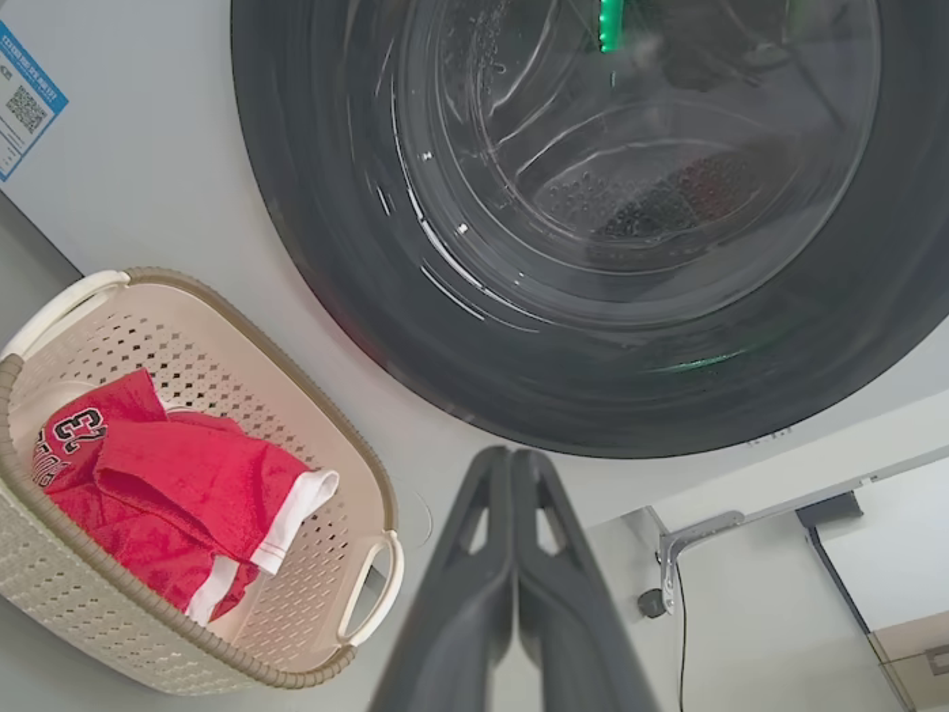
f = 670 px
<question>In the real world, how wide is the basket?</question>
<answer>268 mm.</answer>
<question>Depth reading at the basket?</question>
<answer>465 mm.</answer>
